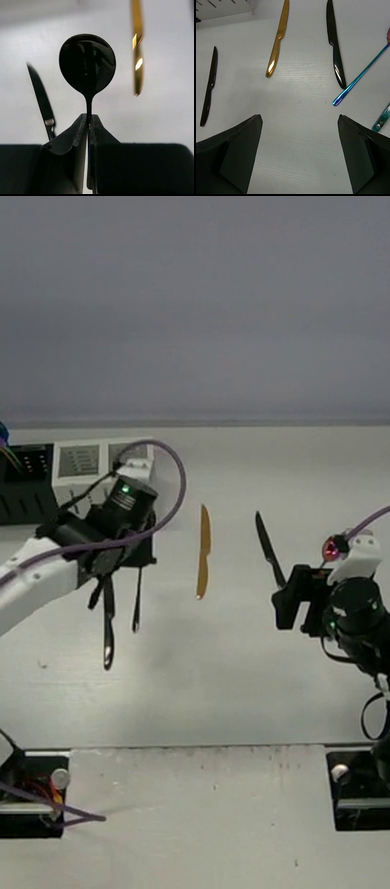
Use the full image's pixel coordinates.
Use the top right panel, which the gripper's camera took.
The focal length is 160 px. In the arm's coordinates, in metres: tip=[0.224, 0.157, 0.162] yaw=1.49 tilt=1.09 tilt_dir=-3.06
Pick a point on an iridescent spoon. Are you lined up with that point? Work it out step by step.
Iridescent spoon: at (377, 56)
Going straight down, the gripper lands at: (326, 124)
Offset right in the picture ≈ 0.100 m
Offset up in the picture ≈ 0.121 m
Picture right, in the arm's axes = (cos(yaw), sin(yaw)) = (cos(1.49), sin(1.49)) = (0.081, 0.997)
Picture up, in the arm's axes = (-sin(yaw), cos(yaw)) = (-0.997, 0.081)
Move = offset right × picture right + offset up × picture up = 0.100 × (0.081, 0.997) + 0.121 × (-0.997, 0.081) = (-0.113, 0.110) m
Goal = tip + move = (0.224, 0.157) + (-0.113, 0.110) = (0.111, 0.267) m
Distance to move = √((-0.113)² + 0.110²) = 0.158 m
Lined up (within 0.02 m)? 0.158 ≥ 0.02, so no
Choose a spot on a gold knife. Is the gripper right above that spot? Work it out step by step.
Gold knife: at (276, 40)
Going straight down, the gripper lands at: (326, 124)
Offset right in the picture ≈ -0.107 m
Offset up in the picture ≈ 0.193 m
Picture right, in the arm's axes = (cos(yaw), sin(yaw)) = (cos(1.49), sin(1.49)) = (0.081, 0.997)
Picture up, in the arm's axes = (-sin(yaw), cos(yaw)) = (-0.997, 0.081)
Move = offset right × picture right + offset up × picture up = -0.107 × (0.081, 0.997) + 0.193 × (-0.997, 0.081) = (-0.201, -0.091) m
Goal = tip + move = (0.224, 0.157) + (-0.201, -0.091) = (0.023, 0.066) m
Distance to move = √((-0.201)² + (-0.091)²) = 0.221 m
Lined up (within 0.02 m)? 0.221 ≥ 0.02, so no
